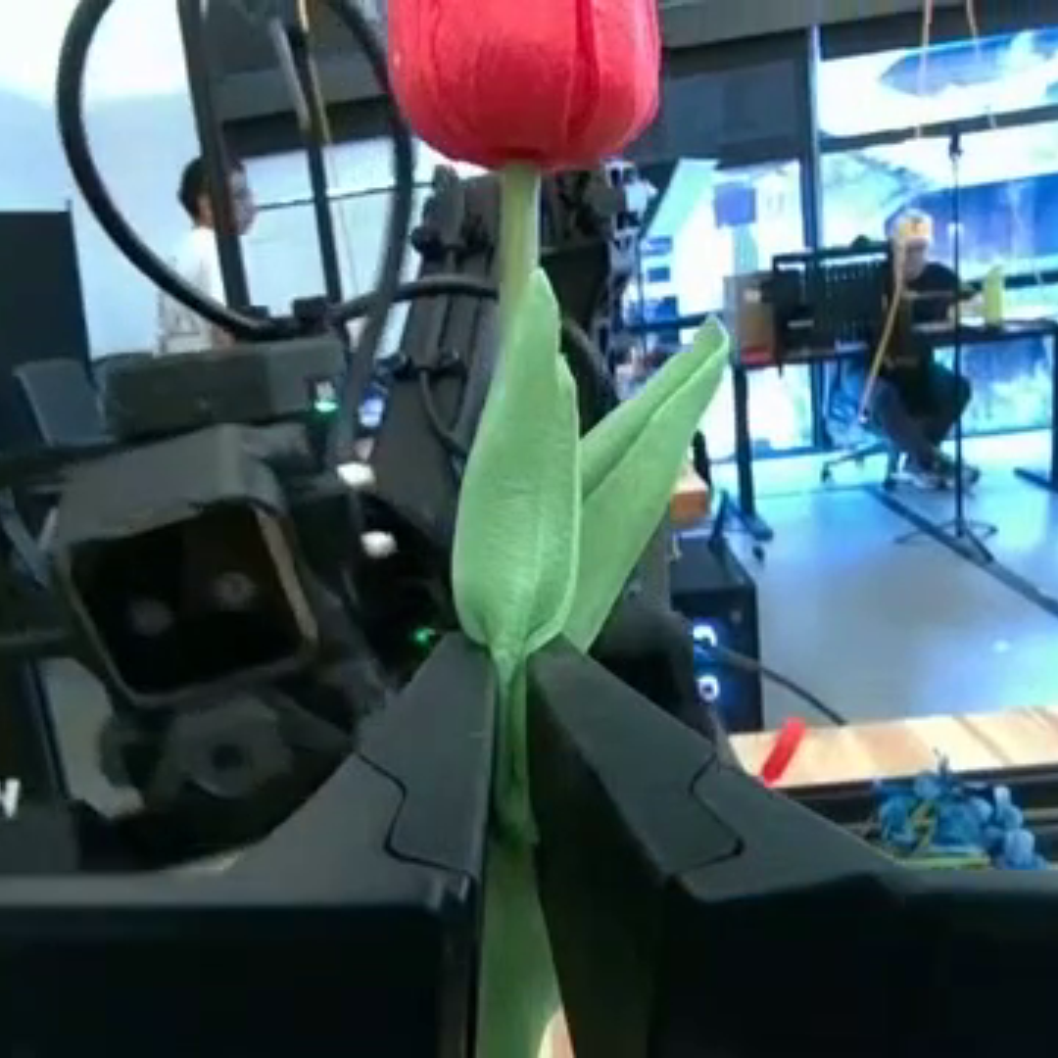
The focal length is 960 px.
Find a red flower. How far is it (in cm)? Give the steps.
Position in the image: (524, 74)
Opposite edges: (392, 85), (656, 85)
Span in pixels = 656 - 392 = 264 px
Real span ≈ 3.1 cm
Distance = focal length × real span / span in pixels = 960 × 3.1 / 264 = 11.3 cm
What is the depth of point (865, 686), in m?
2.601
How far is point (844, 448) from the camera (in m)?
4.429
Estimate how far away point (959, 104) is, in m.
4.180
